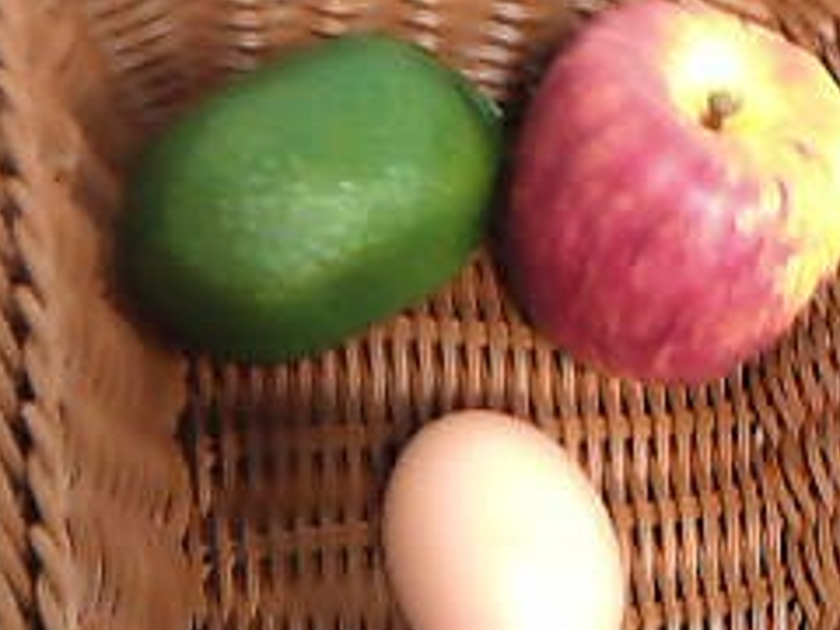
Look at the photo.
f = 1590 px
(1) 12 centimetres of clearance, enough for the green bumpy fruit at (313, 194)? Yes or no?
Solution: Yes.
(2) Tell me the distance between the camera and the red-yellow apple at (687, 159). Measure in cm.
Solution: 29.8 centimetres.
